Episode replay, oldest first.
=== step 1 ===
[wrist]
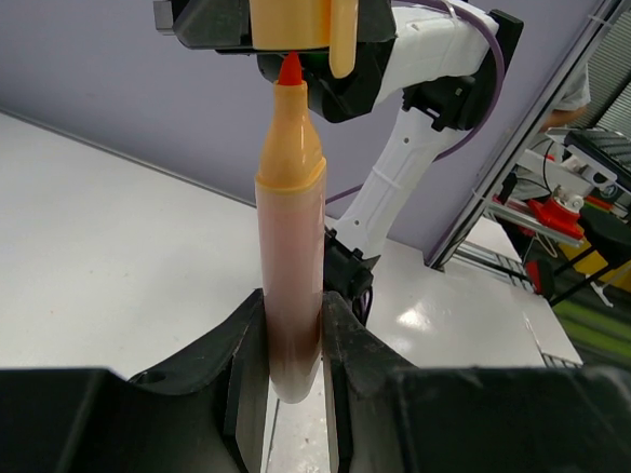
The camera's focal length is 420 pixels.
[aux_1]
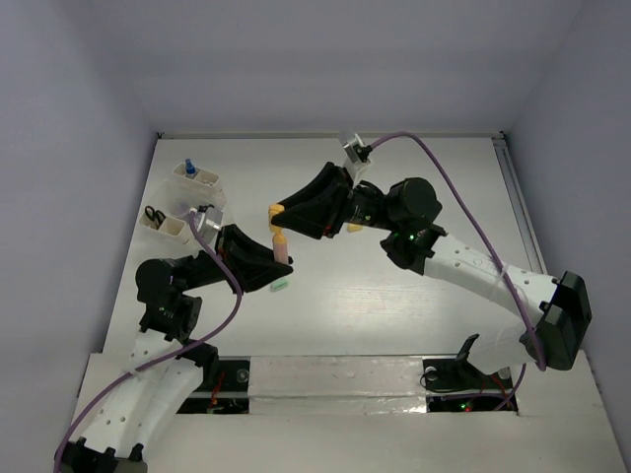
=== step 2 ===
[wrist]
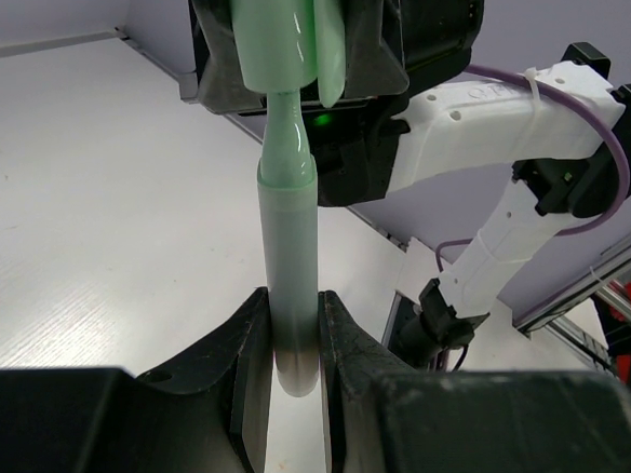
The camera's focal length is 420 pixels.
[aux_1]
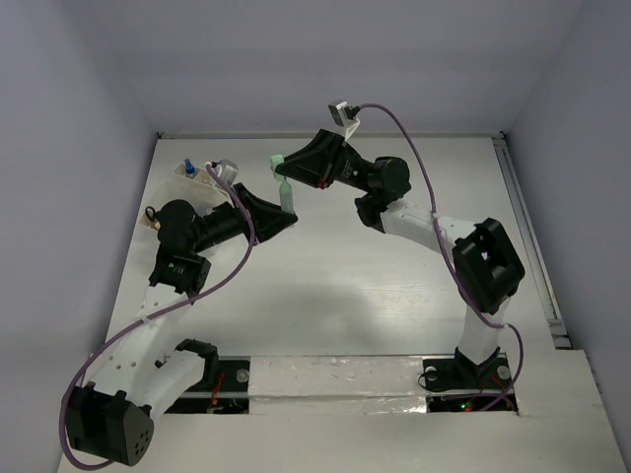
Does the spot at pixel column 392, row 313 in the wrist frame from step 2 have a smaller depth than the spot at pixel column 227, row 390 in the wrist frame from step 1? No.
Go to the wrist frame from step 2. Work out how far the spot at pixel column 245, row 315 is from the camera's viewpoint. Approximately 11.1 cm.
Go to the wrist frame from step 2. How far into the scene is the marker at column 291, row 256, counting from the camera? Approximately 11.3 cm.
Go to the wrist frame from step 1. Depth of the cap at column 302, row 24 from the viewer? Approximately 8.1 cm.
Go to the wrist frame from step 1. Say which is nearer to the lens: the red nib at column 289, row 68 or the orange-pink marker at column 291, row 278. The red nib.
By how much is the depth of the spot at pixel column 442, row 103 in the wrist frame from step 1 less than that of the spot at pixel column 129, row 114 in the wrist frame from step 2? 21.9 cm.
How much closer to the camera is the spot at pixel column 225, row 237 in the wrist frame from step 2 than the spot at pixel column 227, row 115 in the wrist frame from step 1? 20.7 cm.
